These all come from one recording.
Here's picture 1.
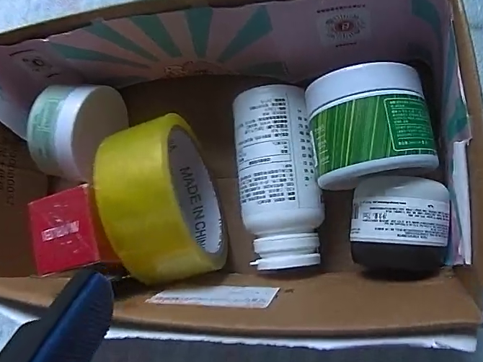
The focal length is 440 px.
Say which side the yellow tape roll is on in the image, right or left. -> left
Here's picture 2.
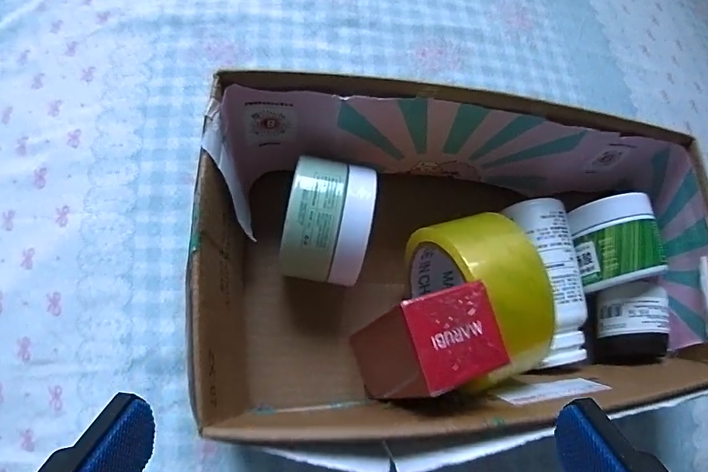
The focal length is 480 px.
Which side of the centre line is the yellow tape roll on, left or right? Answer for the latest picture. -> right
